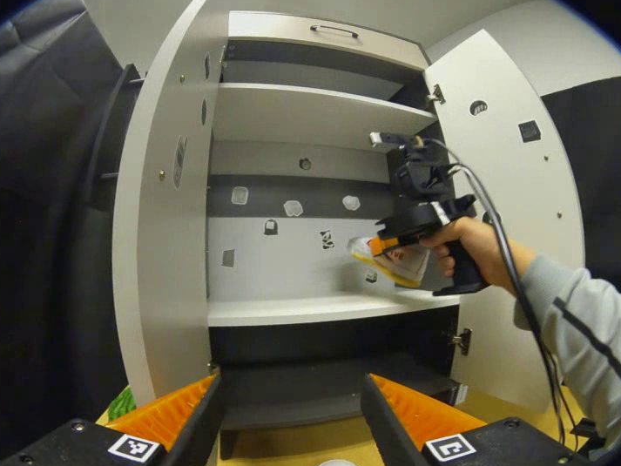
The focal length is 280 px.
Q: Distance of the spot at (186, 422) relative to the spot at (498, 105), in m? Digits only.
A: 0.601
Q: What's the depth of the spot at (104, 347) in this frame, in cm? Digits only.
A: 65.4
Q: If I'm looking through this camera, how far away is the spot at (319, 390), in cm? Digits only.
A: 43.6
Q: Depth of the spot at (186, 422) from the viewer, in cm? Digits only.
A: 8.1
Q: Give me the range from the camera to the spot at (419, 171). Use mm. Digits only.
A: 379
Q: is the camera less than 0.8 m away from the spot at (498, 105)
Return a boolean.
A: True
